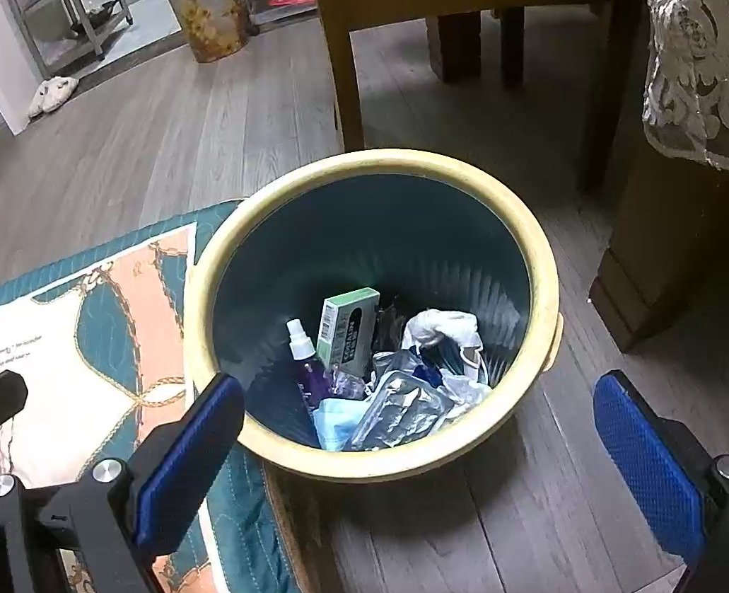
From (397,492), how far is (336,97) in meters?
0.441

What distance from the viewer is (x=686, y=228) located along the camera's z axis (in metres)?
0.295

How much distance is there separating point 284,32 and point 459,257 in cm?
120.7

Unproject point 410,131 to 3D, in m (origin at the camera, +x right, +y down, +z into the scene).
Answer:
(0.083, -0.312, 0.783)

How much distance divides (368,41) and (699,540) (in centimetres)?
125.0

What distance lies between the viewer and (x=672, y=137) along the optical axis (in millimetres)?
258

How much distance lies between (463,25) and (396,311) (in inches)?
25.68

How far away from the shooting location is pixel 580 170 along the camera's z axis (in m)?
0.598

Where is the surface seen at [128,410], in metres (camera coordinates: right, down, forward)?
(-0.188, 0.092, 0.301)

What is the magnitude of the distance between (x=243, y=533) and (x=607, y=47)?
0.602 metres

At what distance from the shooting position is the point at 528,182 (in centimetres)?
66.1

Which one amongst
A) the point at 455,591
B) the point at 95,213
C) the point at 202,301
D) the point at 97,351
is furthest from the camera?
the point at 95,213

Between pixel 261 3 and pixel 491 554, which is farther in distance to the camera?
pixel 261 3

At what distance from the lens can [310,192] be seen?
0.362m

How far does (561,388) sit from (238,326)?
0.366 metres

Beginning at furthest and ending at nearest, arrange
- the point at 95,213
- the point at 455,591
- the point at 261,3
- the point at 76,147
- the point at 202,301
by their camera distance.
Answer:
the point at 261,3 > the point at 76,147 > the point at 95,213 > the point at 455,591 > the point at 202,301

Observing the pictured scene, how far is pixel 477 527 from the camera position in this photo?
40.8 cm

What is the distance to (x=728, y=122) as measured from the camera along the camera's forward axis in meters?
0.197

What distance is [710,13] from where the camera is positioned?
156mm

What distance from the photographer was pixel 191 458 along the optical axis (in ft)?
0.278

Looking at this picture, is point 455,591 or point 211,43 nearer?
point 455,591

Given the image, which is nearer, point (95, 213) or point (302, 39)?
point (95, 213)

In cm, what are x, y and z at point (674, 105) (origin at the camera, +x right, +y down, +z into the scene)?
(22.5, -13.8, 23.6)
